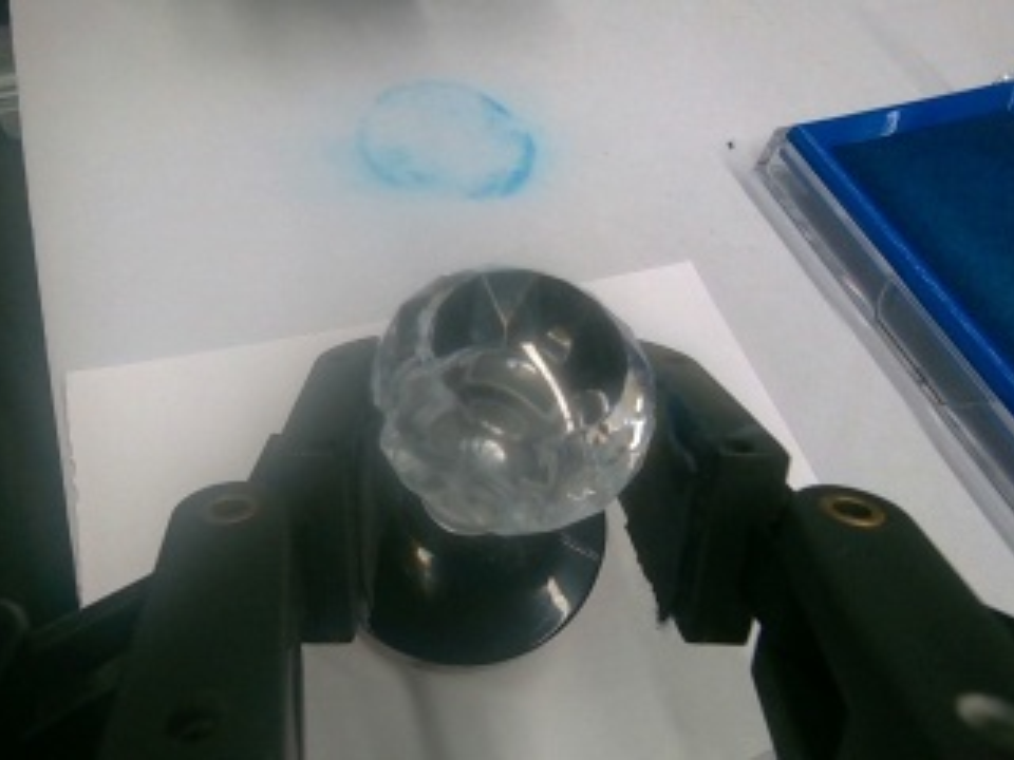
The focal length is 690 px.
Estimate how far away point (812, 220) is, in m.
0.182
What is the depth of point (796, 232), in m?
0.185
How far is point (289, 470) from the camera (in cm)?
7.6
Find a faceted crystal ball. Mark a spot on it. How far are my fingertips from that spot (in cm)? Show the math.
Where the fingertips would meet: at (496, 419), depth ≈ 11.2 cm
Faceted crystal ball: at (511, 365), depth ≈ 8.3 cm
Forward = object depth - fingertip depth = 8.3 - 11.2 = -2.9 cm
Right of the fingertips ≈ 0.0 cm
Down from the fingertips ≈ -0.8 cm
Total distance = sqrt(forward^2 + right^2 + down^2) = sqrt((-2.9)^2 + 0.0^2 + (-0.8)^2) = 3.0 cm
